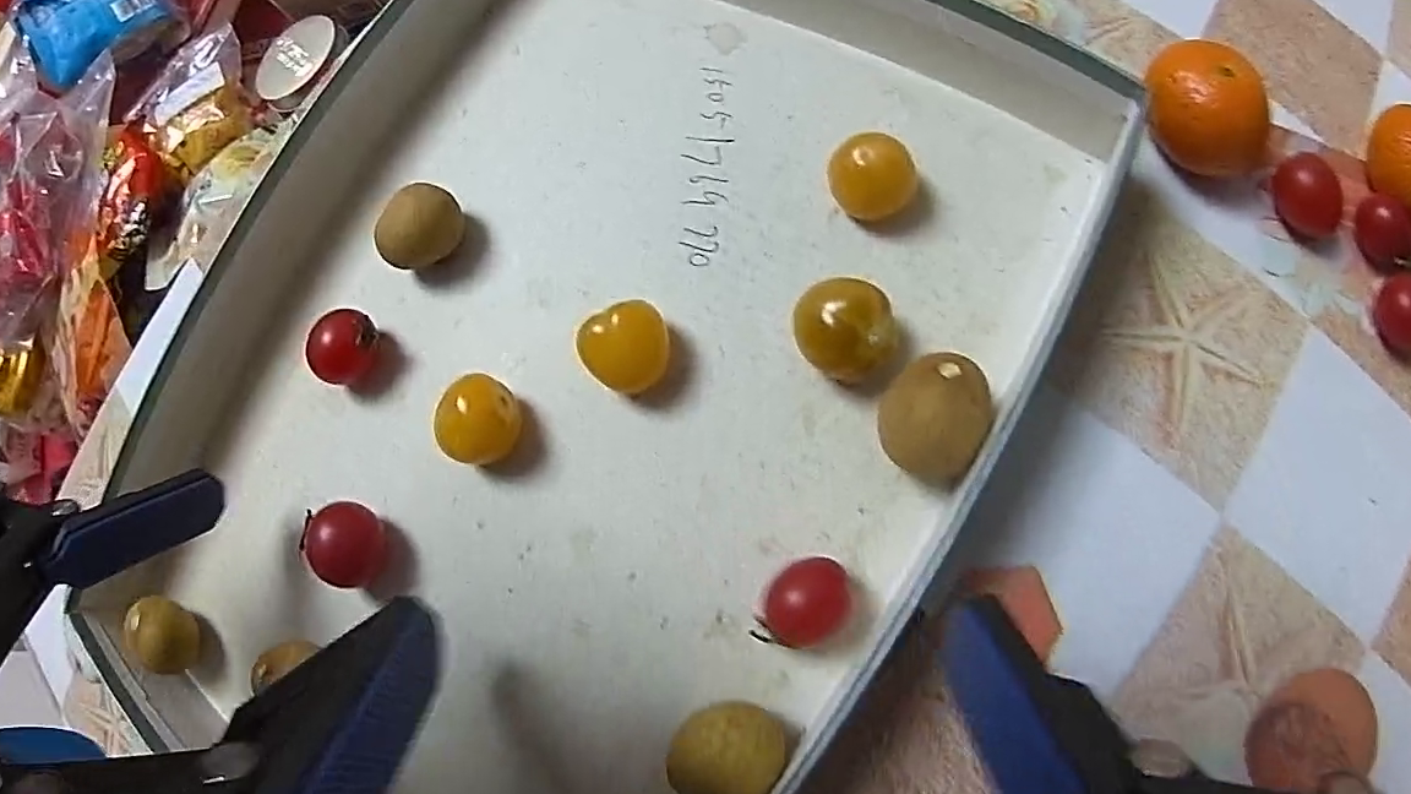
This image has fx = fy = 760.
> Which one is less deep in the scene, the red tomato @ (807, 602) or the tray?
the red tomato
> Wider than 4 centimeters? I mean the red tomato @ (807, 602).
no
